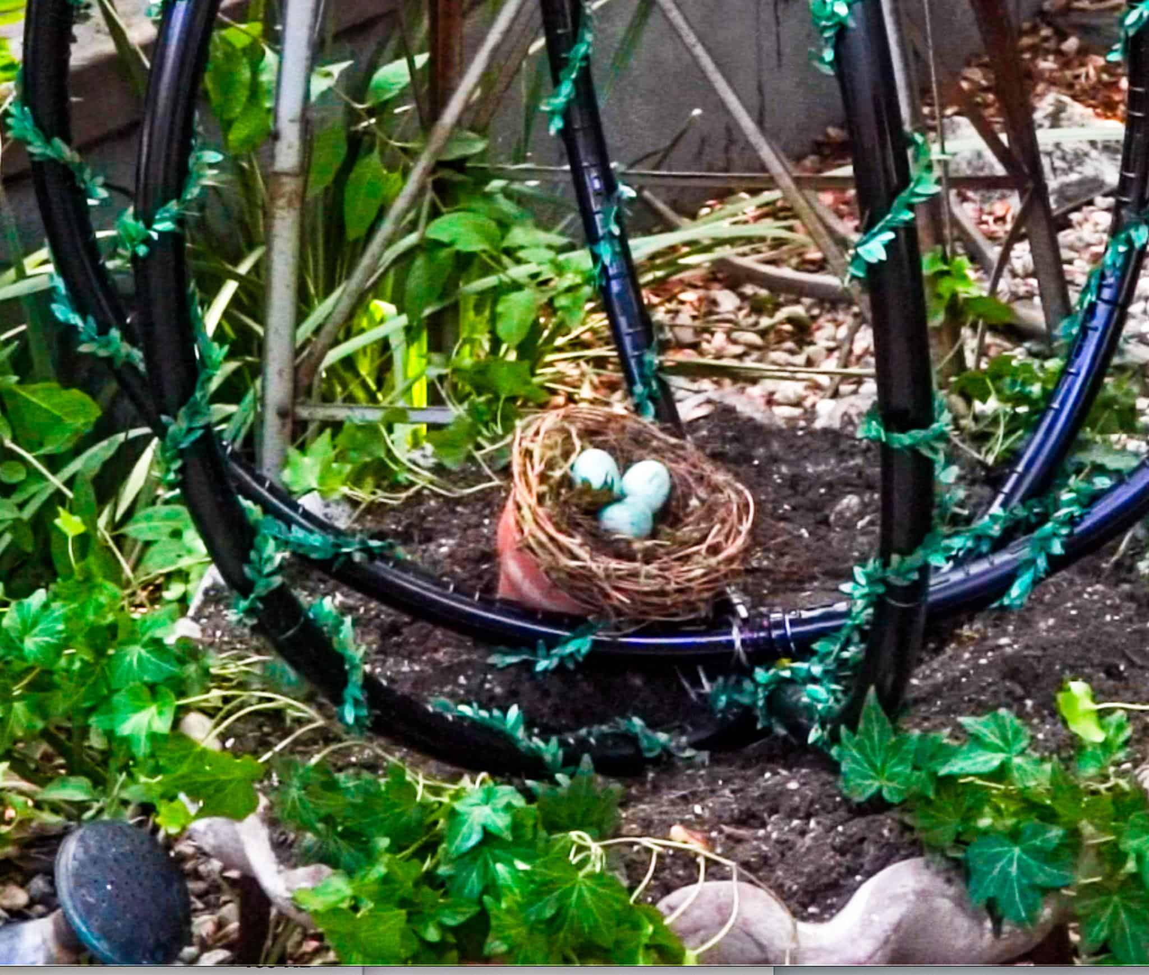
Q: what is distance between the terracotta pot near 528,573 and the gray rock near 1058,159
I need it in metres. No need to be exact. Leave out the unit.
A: 1.2
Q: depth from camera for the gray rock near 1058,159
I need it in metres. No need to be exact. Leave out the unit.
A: 2.3
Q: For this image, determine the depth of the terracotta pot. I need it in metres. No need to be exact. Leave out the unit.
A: 1.3
